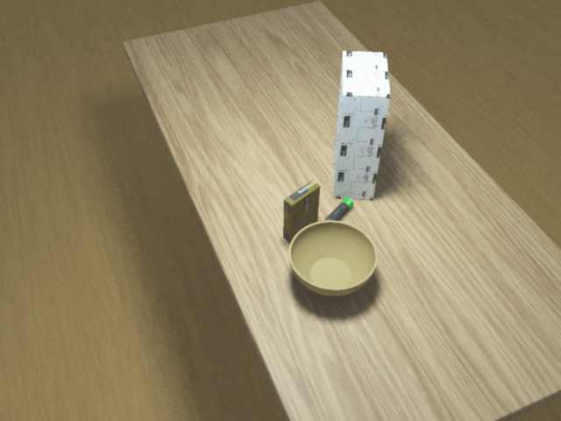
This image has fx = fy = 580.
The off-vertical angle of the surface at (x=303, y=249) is 35 degrees.
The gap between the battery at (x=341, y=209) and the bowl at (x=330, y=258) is 0.049 m.
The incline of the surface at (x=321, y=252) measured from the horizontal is 41 degrees.
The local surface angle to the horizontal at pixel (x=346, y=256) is 41 degrees.
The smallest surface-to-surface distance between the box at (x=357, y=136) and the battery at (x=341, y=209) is 0.010 m.
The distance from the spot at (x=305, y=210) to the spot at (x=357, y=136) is 0.162 m.
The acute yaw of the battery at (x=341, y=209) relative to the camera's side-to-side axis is 52 degrees.
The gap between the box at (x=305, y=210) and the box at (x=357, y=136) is 0.072 m.
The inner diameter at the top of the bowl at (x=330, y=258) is 0.143 m.
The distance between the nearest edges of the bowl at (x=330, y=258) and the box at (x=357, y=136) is 0.116 m.
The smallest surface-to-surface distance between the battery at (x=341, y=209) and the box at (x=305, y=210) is 0.013 m.
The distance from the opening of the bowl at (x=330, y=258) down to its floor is 0.057 m.
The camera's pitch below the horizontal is 47 degrees.
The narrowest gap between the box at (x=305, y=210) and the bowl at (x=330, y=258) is 0.025 m.
